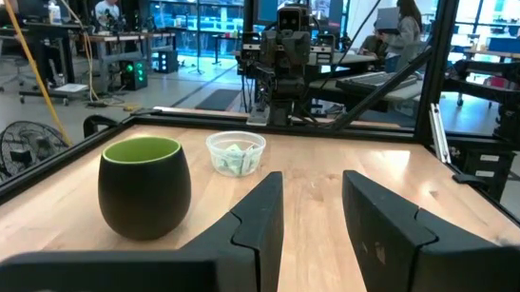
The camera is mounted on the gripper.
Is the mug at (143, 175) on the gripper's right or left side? The answer is left.
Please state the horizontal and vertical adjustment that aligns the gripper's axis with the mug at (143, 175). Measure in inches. Go 6.2 in left and 4.0 in down.
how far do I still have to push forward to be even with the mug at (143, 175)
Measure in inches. That'd be 7.4 in.
